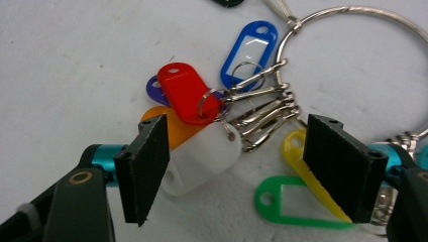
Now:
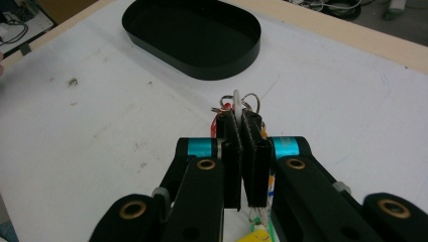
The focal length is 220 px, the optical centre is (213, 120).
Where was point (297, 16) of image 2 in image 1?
out of view
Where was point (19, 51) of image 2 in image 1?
out of view
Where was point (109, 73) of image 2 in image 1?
out of view
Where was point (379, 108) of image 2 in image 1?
out of view
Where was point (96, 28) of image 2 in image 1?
out of view
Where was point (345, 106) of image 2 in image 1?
out of view
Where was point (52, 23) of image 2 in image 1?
out of view
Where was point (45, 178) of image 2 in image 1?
out of view
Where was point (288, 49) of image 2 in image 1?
out of view
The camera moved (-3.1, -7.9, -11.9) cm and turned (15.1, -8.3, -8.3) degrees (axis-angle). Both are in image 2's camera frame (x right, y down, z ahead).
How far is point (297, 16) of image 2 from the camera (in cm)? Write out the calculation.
Same point in image 1: out of view, so can't triangulate
Depth by eye ≈ 43.0 cm
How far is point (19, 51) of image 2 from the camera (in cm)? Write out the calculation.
Same point in image 1: out of view, so can't triangulate
Depth by eye ≈ 52.4 cm
